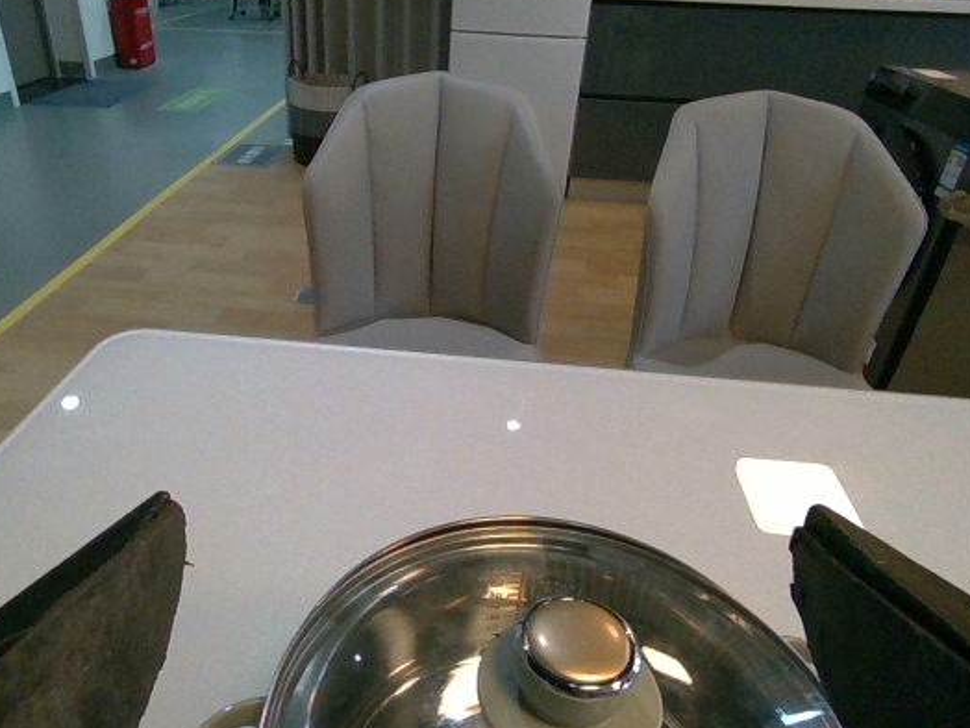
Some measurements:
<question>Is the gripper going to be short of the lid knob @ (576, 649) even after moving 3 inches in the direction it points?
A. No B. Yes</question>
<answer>B</answer>
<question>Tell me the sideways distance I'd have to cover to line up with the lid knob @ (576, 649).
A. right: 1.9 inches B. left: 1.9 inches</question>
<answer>A</answer>
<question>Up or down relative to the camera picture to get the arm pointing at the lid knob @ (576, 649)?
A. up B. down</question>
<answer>B</answer>
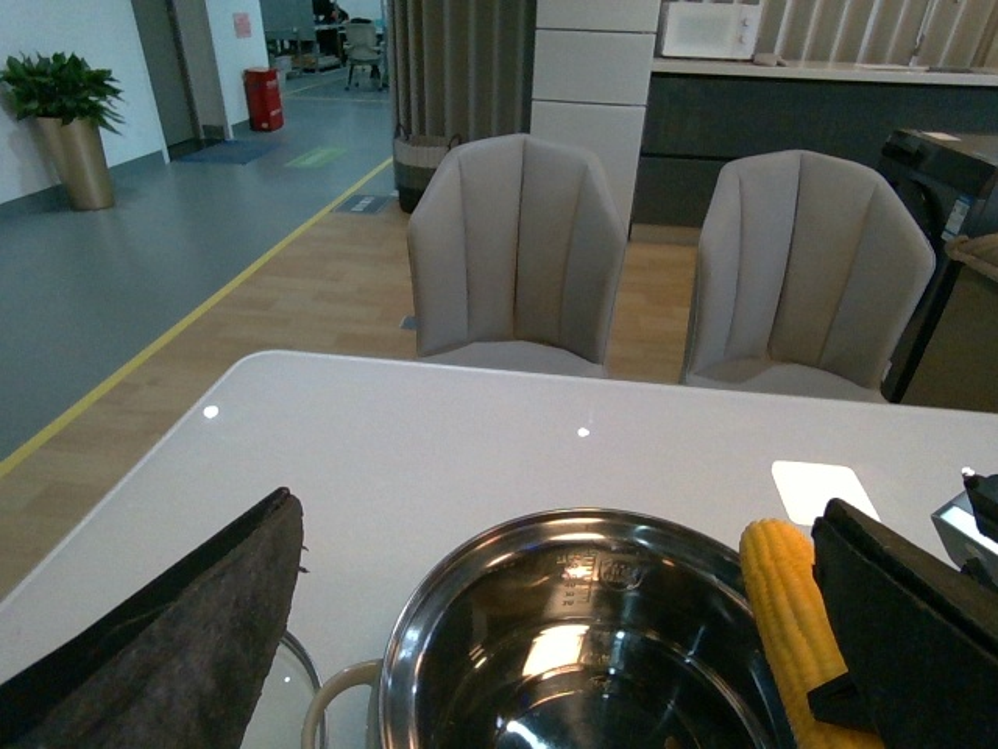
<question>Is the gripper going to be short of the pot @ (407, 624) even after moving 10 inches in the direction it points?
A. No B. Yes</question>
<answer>A</answer>
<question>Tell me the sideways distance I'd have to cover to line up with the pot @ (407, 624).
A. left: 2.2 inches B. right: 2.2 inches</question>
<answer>A</answer>
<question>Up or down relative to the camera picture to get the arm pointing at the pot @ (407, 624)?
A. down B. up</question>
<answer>A</answer>
